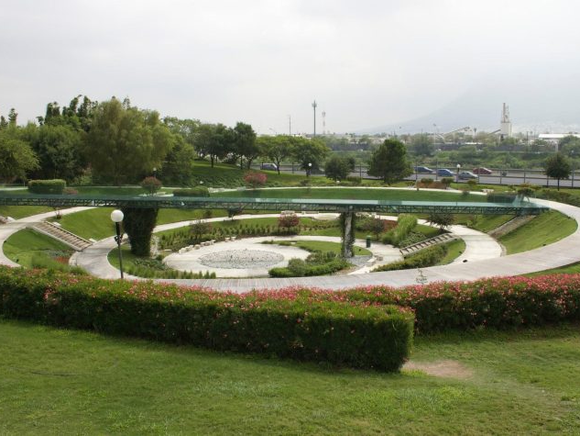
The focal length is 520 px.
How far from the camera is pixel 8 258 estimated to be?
98.8 feet

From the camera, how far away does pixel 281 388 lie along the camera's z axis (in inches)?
408

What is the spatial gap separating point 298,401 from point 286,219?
115 ft

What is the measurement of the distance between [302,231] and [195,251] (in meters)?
10.8

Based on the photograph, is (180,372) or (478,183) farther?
(478,183)

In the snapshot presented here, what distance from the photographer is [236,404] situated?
9593 mm

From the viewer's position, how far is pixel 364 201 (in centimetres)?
3572

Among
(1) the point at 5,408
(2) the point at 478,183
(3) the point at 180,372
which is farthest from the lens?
(2) the point at 478,183

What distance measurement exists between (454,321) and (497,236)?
85.3ft

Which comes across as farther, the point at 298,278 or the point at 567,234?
the point at 567,234

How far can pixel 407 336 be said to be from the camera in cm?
1208

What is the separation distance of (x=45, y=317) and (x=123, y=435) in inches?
300

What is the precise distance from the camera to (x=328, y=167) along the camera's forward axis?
67.7 meters

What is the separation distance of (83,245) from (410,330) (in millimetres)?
31649

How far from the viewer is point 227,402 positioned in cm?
969

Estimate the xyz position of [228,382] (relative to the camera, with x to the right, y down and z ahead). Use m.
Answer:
(-1.25, 3.35, 10.70)

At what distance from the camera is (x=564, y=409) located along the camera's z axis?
9.54 metres

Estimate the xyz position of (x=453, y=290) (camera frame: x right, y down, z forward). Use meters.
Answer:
(4.82, 2.14, 15.30)

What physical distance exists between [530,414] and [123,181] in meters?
54.6

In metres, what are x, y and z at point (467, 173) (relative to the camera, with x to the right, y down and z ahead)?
(26.07, -6.45, 75.81)

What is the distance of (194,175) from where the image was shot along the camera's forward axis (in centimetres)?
6912

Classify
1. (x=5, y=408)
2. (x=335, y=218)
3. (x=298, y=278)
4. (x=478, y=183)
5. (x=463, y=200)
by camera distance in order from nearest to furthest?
1. (x=5, y=408)
2. (x=298, y=278)
3. (x=463, y=200)
4. (x=335, y=218)
5. (x=478, y=183)

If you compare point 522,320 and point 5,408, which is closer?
point 5,408
